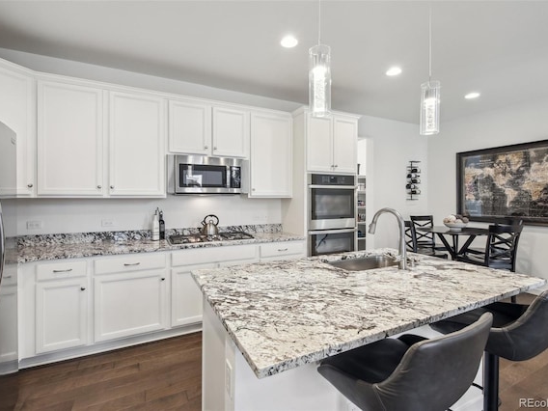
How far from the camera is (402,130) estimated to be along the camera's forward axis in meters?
4.98

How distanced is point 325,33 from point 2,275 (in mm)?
2673

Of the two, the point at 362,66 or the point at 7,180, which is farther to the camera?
the point at 362,66

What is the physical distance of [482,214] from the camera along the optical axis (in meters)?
4.47

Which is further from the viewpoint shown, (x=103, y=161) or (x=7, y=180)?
(x=103, y=161)

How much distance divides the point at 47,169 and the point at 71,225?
0.61 metres

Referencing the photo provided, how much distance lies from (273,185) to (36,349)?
259 cm

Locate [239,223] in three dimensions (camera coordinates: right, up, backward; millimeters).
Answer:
(-432, -224, -3573)

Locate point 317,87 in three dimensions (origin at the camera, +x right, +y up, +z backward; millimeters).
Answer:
(240, 647, -1546)

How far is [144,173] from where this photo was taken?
2785 mm

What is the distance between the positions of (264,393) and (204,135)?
2538 mm

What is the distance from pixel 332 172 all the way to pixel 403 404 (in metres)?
2.84

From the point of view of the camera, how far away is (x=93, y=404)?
1.83 metres

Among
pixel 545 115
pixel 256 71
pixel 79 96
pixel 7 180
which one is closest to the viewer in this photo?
pixel 7 180

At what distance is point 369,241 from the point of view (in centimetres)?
455

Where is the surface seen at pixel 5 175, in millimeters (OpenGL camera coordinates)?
(-1563, 177, -1639)

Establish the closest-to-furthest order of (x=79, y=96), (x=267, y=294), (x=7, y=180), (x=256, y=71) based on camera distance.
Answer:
(x=267, y=294) < (x=7, y=180) < (x=79, y=96) < (x=256, y=71)

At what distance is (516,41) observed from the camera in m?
2.42

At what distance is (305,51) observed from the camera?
2580 mm

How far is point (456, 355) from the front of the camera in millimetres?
855

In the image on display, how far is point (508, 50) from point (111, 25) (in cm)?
341

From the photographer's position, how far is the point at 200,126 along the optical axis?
9.85 feet
